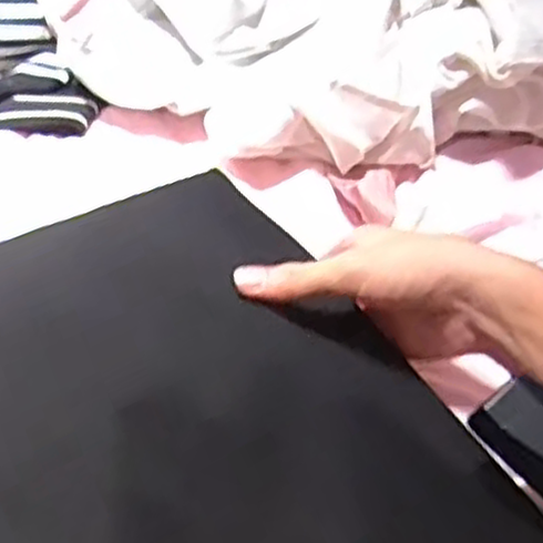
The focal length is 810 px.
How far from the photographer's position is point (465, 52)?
24.71 inches

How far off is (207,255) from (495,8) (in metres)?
0.34

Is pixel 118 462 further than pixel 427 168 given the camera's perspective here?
No

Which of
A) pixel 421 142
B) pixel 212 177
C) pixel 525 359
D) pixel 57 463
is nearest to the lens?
pixel 57 463

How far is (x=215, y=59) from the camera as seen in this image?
66.3 cm

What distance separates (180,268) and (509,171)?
13.69 inches

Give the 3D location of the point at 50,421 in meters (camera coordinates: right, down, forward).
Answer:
(-0.100, 0.068, 0.369)

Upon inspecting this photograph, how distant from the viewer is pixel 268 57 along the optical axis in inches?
26.25

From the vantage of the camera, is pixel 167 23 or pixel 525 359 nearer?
pixel 525 359

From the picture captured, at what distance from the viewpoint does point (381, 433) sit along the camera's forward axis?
1.335 ft

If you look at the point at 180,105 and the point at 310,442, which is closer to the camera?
the point at 310,442

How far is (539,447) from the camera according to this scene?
367 millimetres

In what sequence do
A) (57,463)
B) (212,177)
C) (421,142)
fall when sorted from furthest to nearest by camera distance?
(421,142)
(212,177)
(57,463)

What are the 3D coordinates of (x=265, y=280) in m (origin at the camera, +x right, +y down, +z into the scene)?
(-0.003, 0.005, 0.439)

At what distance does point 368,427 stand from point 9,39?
473mm

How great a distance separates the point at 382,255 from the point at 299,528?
5.71 inches

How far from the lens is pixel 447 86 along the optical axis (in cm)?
63.1

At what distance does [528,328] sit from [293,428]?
0.407ft

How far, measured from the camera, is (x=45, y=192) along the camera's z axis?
61.3 cm

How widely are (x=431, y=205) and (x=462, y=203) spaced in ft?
0.08

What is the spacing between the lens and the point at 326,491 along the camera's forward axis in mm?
372

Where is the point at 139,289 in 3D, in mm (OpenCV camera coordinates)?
(-75, 10, 454)

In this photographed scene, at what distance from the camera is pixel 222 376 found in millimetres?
410
